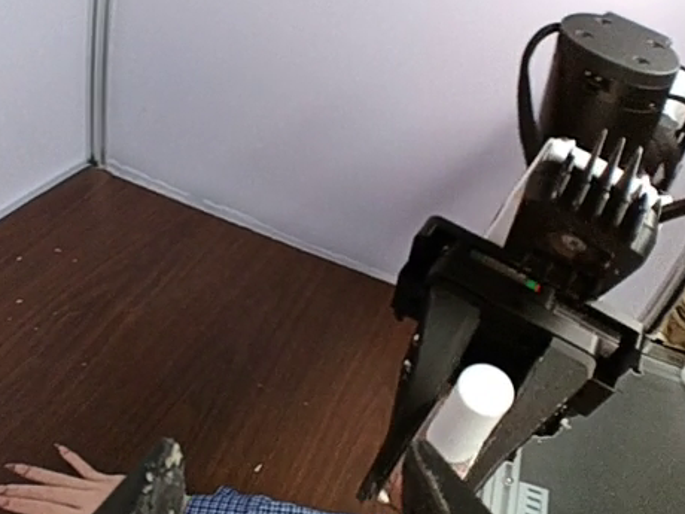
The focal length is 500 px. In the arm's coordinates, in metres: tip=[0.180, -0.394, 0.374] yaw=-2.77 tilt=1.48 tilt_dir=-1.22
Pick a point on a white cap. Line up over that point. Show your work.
White cap: pixel (478, 400)
Going straight down, the gripper lands: below the picture
Error right in the picture ≈ 0.048 m
Error up in the picture ≈ 0.022 m
Picture right, in the arm's axes = (cos(yaw), sin(yaw)) = (cos(-2.77), sin(-2.77)) = (-0.932, -0.363)
Picture up, in the arm's axes = (-sin(yaw), cos(yaw)) = (0.363, -0.932)
Move = error right * picture right + error up * picture up = 0.048 * (-0.932, -0.363) + 0.022 * (0.363, -0.932) = (-0.037, -0.038) m
New position = tip + move = (0.180, -0.394) + (-0.037, -0.038) = (0.143, -0.432) m
Length of the move = sqrt((-0.037)^2 + (-0.038)^2) = 0.053 m
Lined up before the move (within 0.02 m)? 0.053 >= 0.02, so no
